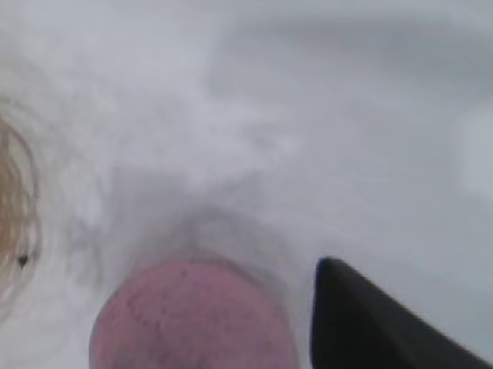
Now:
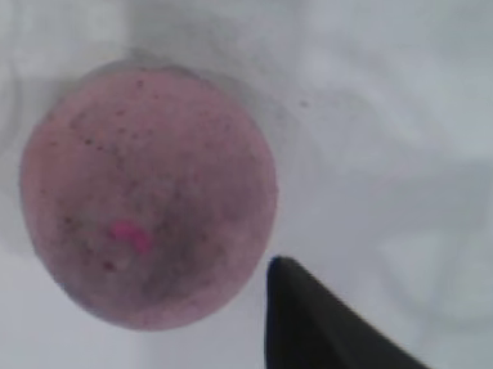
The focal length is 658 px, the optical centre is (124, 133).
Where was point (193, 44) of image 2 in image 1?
[238, 241]
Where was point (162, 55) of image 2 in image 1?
[213, 249]
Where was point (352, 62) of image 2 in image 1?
[373, 266]
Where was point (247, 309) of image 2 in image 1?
out of view
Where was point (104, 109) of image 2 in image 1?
[154, 291]
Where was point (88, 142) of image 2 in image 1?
[137, 316]
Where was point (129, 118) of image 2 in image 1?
[170, 300]
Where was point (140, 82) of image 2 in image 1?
[186, 271]
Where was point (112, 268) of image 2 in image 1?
out of view
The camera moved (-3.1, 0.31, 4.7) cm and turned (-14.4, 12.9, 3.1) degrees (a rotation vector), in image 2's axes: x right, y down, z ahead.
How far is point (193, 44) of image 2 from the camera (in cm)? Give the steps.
Same point in image 1: (238, 241)
Lens distortion: small
With the camera's turn undone = (238, 241) rotated by (14.4, -12.9, -3.1) degrees = (89, 71)
Parallax in x = 89 − 193 = -104 px
Pixels from centre = 89 − 124 = -35 px
Depth = (focal length × move right − pixels from centre × move ahead) / parallax = (658 × (-3.1) − (-35) × 4.7) / (-104) = (-2039.8 − (-164.5)) / (-104) = -1875.3 / (-104) = 18.0 cm
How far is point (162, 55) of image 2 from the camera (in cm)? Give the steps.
Same point in image 1: (213, 249)
Lens distortion: small
With the camera's turn undone = (213, 249) rotated by (14.4, -12.9, -3.1) degrees = (65, 81)
Parallax in x = 65 − 162 = -97 px
Pixels from centre = 65 − 124 = -59 px
Depth = (focal length × move right − pixels from centre × move ahead) / parallax = (658 × (-3.1) − (-59) × 4.7) / (-97) = (-2039.8 − (-277.3)) / (-97) = -1762.5 / (-97) = 18.2 cm
